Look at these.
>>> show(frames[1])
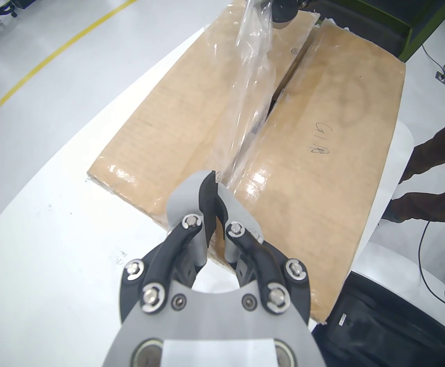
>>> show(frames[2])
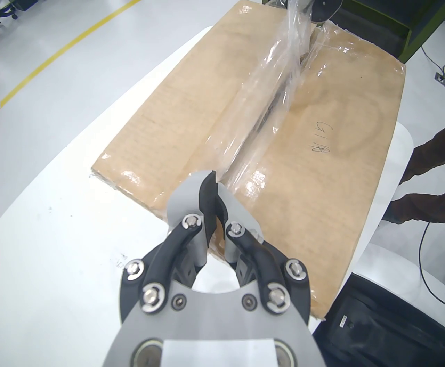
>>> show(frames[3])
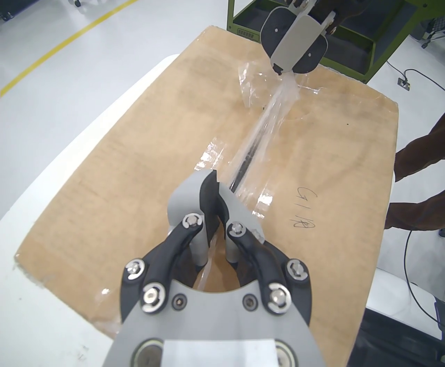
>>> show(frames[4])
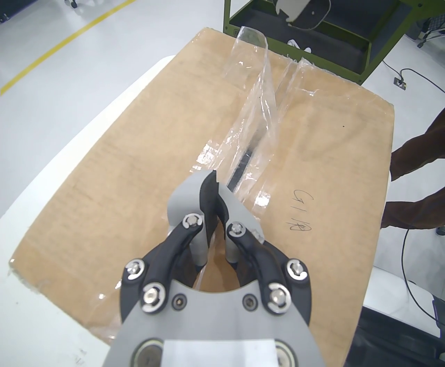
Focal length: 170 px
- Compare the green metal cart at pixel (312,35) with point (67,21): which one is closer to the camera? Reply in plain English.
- The green metal cart at pixel (312,35) is closest.
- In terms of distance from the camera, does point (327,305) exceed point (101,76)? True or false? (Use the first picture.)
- false
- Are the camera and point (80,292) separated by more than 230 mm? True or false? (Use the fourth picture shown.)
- false
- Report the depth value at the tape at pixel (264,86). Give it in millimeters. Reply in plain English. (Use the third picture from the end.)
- Roughly 169 mm from the viewpoint.
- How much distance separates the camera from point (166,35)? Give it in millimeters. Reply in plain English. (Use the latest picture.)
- Approximately 1443 mm.
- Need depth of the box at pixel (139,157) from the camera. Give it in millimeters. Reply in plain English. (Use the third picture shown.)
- I'd say 137 mm.
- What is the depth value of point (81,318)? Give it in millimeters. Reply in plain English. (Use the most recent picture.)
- Roughly 100 mm.
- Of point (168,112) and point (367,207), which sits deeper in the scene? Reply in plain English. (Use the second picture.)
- Probably point (168,112).
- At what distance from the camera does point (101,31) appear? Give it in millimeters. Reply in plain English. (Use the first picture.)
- Estimated at 1429 mm.
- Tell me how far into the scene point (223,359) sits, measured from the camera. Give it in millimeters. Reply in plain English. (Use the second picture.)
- I'd say 45 mm.
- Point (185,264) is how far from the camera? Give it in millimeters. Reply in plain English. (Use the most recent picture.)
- The camera is 82 mm from point (185,264).
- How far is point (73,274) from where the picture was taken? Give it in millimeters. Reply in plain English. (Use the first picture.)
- Looks like 281 mm.
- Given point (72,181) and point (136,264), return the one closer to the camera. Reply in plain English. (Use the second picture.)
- Point (136,264) is closer.
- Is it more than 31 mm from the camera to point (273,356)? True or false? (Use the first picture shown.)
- true
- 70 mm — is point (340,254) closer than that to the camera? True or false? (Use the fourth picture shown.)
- false
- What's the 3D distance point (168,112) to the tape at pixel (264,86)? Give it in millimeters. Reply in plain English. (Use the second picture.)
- Around 103 mm, point to point.
